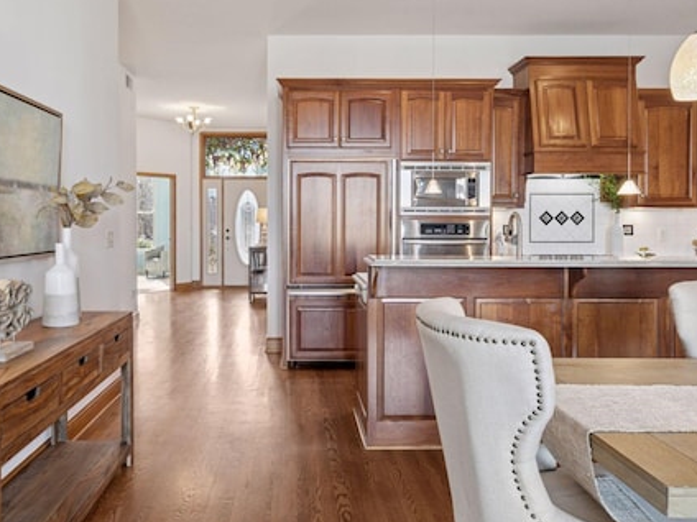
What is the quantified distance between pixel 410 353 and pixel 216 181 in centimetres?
740

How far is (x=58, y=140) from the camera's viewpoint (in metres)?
2.71

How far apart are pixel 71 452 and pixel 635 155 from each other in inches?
193

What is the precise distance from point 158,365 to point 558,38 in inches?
187

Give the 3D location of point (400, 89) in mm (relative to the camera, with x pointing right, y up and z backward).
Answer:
(424, 1445, -4661)

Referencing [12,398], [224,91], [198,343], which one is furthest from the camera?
[224,91]

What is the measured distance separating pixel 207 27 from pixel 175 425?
3388mm

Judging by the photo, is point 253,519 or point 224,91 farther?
point 224,91

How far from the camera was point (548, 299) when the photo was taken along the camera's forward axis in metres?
3.20

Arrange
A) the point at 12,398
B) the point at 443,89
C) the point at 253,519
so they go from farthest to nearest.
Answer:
the point at 443,89
the point at 253,519
the point at 12,398

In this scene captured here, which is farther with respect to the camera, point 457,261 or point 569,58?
point 569,58

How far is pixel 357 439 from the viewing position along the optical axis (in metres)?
3.24

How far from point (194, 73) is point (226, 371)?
3.56 meters

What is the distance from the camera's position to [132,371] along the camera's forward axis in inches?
108

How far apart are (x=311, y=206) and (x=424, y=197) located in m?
0.96

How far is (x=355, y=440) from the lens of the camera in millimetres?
3221

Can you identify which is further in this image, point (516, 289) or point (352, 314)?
point (352, 314)

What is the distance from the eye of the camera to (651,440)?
131 centimetres

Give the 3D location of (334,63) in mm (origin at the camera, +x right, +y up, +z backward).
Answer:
(-138, 1863, -5137)

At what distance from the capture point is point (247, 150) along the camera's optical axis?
9.88 m

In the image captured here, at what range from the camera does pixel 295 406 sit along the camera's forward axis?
378 cm

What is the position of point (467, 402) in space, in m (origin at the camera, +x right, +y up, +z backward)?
(0.24, -0.28, -1.17)

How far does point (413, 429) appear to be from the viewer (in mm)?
3128
